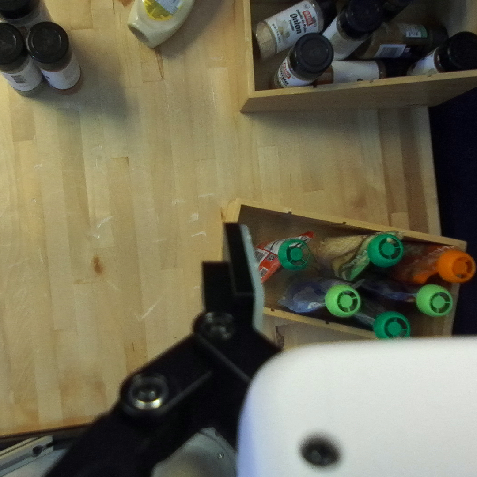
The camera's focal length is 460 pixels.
If this photo were mirrored horizontally, would the orange cap located at [456, 264] appear to the right or left of the bottle located at [2, 43]?
Answer: left
If something is placed just right of the bottle located at [2, 43] in the picture, is it on the side of the bottle located at [2, 43] that faces the orange cap located at [456, 264]?
Answer: yes
